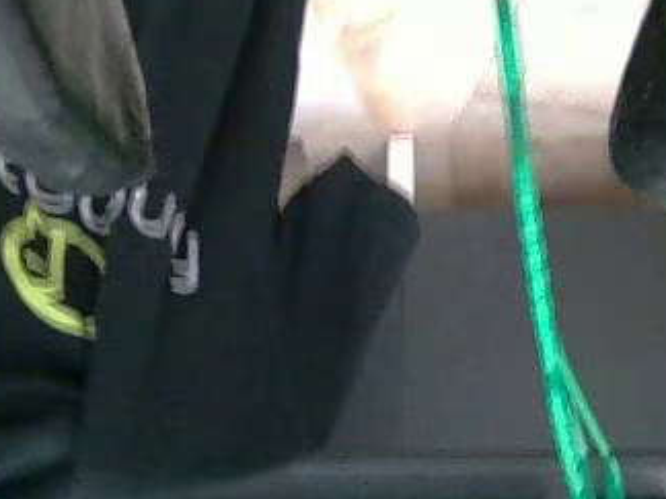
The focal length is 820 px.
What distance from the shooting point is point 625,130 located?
0.099m

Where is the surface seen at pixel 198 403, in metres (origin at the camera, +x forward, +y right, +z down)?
(0.363, -0.058, 0.067)

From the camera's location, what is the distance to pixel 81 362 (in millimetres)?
336

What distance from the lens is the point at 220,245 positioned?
0.405 m

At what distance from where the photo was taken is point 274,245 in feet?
1.419

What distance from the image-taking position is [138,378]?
345 millimetres

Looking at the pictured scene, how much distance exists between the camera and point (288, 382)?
15.68 inches

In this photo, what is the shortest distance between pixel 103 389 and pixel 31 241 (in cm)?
6.8

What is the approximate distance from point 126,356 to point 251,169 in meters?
0.137

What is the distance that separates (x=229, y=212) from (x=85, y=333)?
4.13 inches

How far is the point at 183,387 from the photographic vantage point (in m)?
0.360

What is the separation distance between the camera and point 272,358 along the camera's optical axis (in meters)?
0.399

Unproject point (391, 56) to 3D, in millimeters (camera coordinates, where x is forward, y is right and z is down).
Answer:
(1047, 75, -248)

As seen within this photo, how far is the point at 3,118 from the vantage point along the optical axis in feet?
0.251

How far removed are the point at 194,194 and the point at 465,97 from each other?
0.764 meters

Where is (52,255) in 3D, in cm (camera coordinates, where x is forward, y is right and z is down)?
(34.5, -11.6, 0.2)
